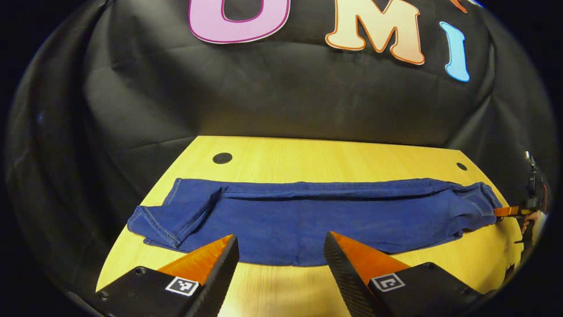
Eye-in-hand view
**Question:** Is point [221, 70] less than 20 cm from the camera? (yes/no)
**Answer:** no

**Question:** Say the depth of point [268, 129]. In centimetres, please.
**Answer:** It's about 53.3 cm away.

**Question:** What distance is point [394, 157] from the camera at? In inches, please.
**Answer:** Point [394, 157] sits about 18.5 in away.

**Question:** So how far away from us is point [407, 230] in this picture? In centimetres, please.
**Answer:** It's roughly 25.4 cm from the lens.

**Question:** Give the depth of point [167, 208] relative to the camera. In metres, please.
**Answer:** Estimated at 0.293 m.

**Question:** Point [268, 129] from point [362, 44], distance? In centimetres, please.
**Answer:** Estimated: 37.1 cm.

